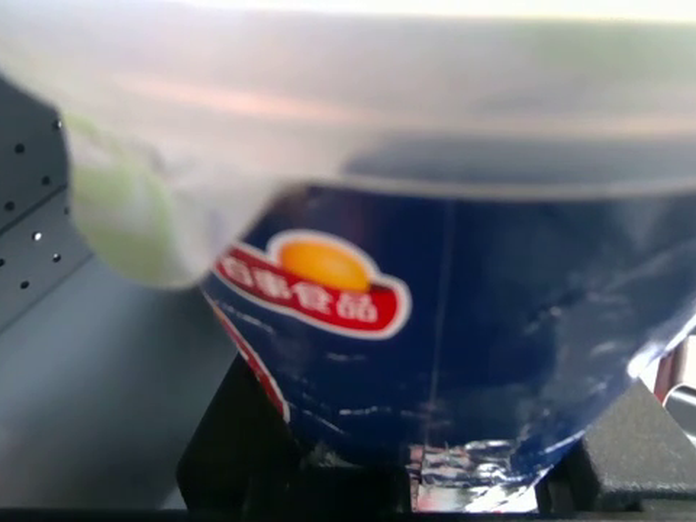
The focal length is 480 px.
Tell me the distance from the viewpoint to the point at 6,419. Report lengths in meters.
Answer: 0.274 meters
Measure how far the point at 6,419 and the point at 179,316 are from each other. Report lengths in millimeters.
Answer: 105 millimeters
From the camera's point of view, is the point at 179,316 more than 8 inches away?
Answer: yes
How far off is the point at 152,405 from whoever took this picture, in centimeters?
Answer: 27.3 centimeters
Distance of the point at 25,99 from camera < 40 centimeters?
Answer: yes
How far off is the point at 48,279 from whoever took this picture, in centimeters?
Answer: 32.3 centimeters
